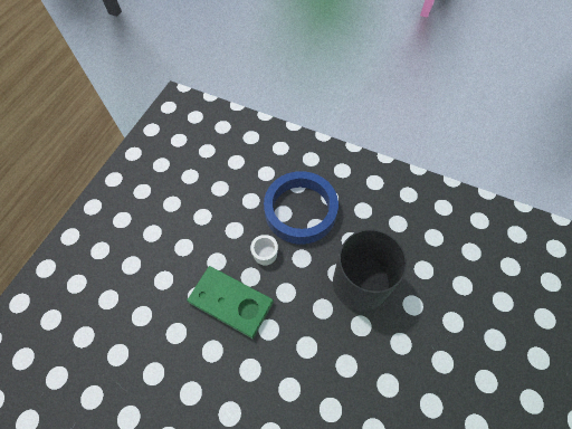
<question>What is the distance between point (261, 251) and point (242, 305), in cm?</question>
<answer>Approximately 7.2 centimeters</answer>
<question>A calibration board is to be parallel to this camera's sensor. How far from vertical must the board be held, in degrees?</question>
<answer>Approximately 63°</answer>
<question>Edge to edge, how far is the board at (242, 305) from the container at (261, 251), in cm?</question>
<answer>Approximately 3.4 centimeters</answer>
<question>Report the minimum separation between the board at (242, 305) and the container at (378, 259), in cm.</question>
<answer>Approximately 7.6 centimeters</answer>
